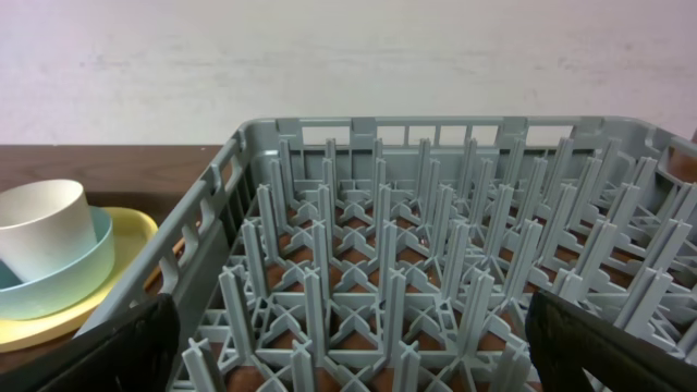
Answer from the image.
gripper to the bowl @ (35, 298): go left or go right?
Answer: Left.
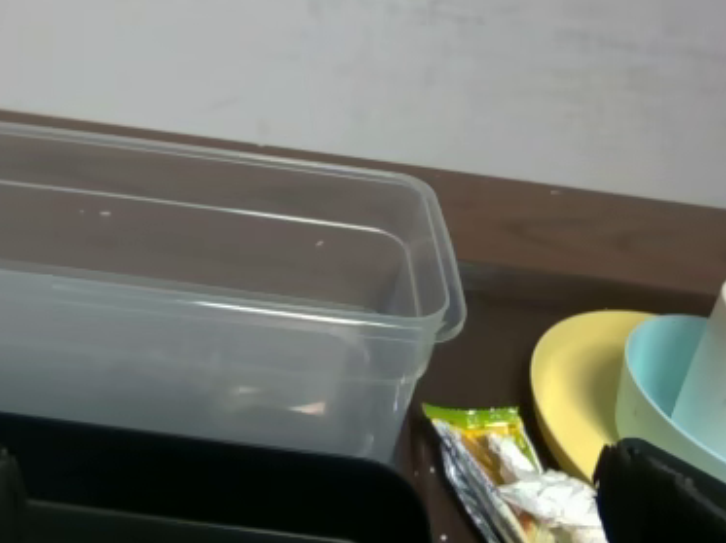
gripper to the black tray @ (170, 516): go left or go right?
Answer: Left.
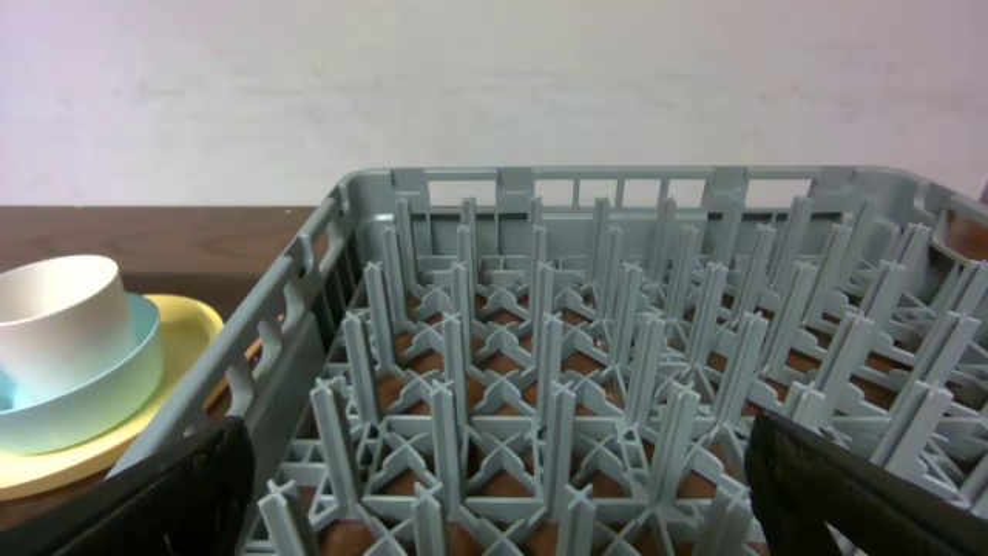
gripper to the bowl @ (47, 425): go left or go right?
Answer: Left.
